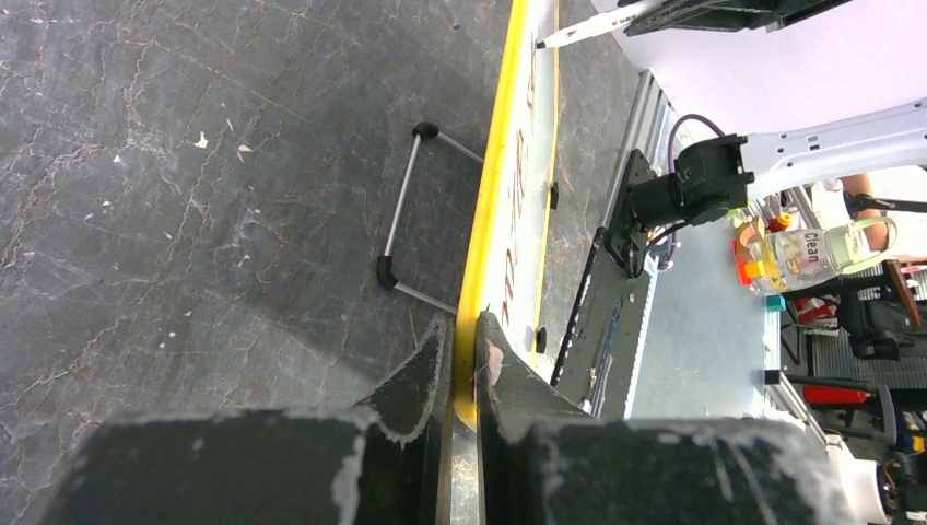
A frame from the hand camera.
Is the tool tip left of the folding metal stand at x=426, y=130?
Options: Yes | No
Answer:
No
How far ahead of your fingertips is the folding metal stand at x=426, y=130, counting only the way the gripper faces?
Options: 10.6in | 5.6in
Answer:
10.6in
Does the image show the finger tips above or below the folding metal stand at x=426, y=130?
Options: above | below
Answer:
below
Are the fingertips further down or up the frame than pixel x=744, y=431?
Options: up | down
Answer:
up
